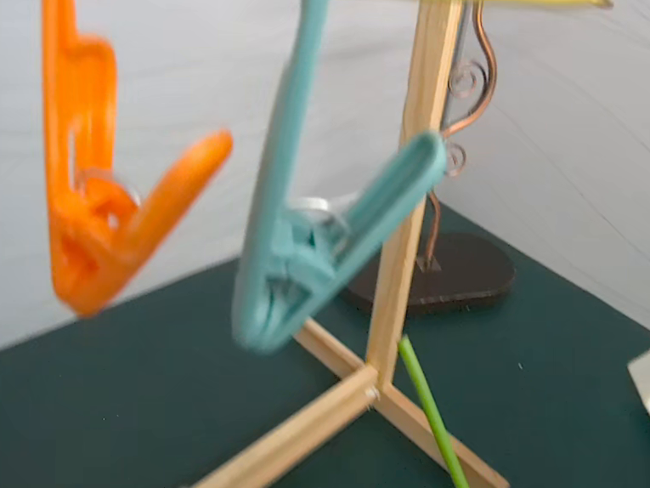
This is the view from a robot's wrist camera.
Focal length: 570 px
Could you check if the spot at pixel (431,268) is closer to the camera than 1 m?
yes
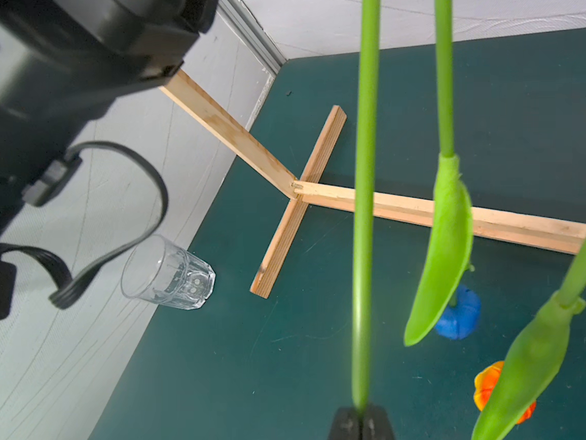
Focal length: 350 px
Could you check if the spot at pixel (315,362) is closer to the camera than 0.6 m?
yes
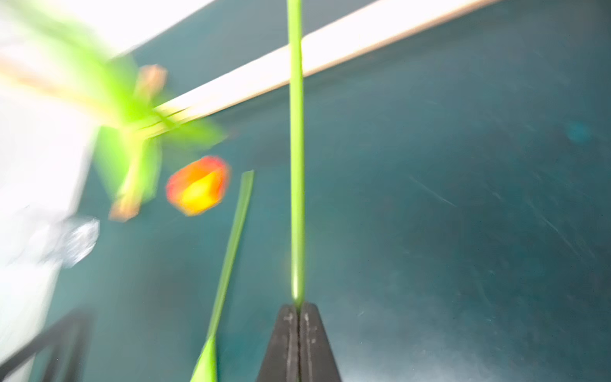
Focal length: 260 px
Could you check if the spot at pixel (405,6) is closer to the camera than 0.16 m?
no
